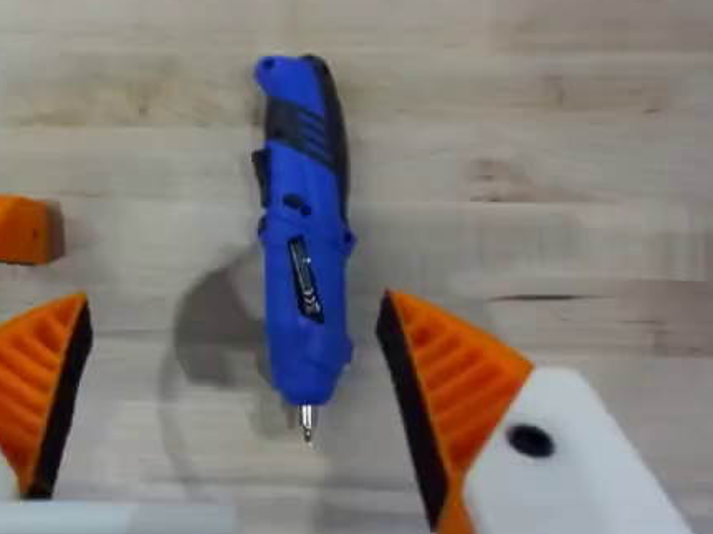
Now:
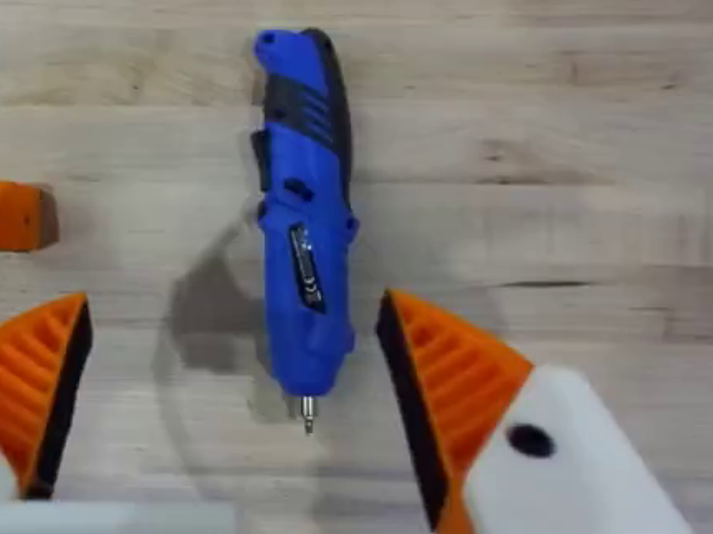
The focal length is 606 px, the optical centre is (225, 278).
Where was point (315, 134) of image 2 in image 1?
[313, 153]
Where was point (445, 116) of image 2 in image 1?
[438, 137]
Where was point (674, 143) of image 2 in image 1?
[657, 163]
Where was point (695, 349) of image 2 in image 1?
[685, 362]
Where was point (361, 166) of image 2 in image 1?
[358, 184]
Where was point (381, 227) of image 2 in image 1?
[377, 243]
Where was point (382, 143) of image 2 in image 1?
[378, 162]
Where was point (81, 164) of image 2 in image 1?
[89, 182]
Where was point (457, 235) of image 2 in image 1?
[451, 251]
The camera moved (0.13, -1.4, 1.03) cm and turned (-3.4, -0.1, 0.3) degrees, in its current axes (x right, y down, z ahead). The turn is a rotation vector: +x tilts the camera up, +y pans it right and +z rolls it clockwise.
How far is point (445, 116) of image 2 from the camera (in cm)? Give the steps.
Match in image 1: (438, 137)
Lens distortion: small
Corrected for the turn = (438, 137) rotated by (3.4, 0.1, -0.3) degrees = (442, 97)
Shift in y = 97 - 116 = -19 px
Pixels from centre = 97 - 278 = -181 px
Depth = (focal length * move down - pixels from centre * move ahead) / shift = (606 * (-1.4) - (-181) * 1.03) / (-19) = (-848.4 - (-186.43)) / (-19) = -661.97 / (-19) = 34.8 cm
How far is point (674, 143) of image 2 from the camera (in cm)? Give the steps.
Match in image 1: (657, 163)
Lens distortion: small
Corrected for the turn = (657, 163) rotated by (3.4, 0.1, -0.3) degrees = (664, 123)
Shift in y = 123 - 143 = -20 px
Pixels from centre = 123 - 278 = -155 px
Depth = (focal length * move down - pixels from centre * move ahead) / shift = (606 * (-1.4) - (-155) * 1.03) / (-20) = (-848.4 - (-159.65)) / (-20) = -688.75 / (-20) = 34.4 cm
